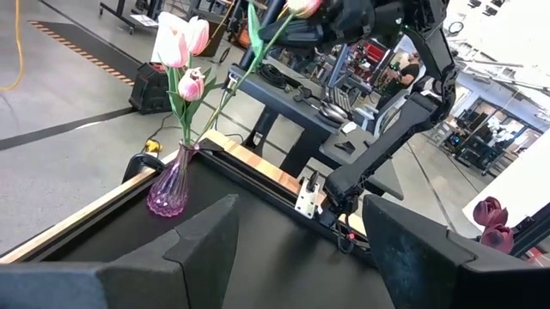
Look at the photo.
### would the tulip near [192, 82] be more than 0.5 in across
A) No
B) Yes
B

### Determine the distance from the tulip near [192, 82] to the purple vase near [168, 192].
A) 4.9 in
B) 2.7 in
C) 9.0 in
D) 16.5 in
C

